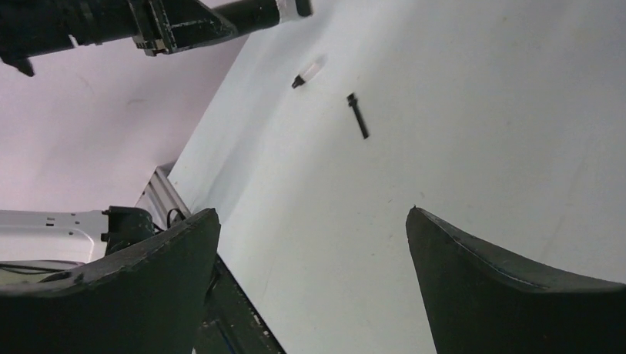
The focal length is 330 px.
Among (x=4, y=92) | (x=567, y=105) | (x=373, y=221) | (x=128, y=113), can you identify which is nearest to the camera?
(x=567, y=105)

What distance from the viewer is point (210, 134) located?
0.692 meters

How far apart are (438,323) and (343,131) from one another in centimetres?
35.9

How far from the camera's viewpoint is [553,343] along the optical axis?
6.0 cm

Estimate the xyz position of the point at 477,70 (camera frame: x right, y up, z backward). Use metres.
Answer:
(0.178, 0.116, -0.357)

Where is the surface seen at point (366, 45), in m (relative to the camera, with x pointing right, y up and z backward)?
(0.077, 0.191, -0.481)

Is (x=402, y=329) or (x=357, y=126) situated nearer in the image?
(x=402, y=329)

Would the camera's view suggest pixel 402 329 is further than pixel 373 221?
No

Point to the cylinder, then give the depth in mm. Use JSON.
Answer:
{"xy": [306, 73], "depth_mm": 529}

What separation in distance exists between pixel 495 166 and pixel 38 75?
76.2cm

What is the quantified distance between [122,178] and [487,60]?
30.27 inches

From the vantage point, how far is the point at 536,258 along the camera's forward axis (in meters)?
0.268

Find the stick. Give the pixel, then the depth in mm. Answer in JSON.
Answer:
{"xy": [357, 115], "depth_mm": 444}

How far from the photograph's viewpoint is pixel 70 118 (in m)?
0.662

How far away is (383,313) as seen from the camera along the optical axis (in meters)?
0.334

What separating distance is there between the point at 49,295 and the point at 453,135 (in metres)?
0.359

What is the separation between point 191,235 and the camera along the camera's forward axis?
0.115m

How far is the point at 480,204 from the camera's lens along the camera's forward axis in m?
0.310

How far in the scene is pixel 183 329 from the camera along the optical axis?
0.109m
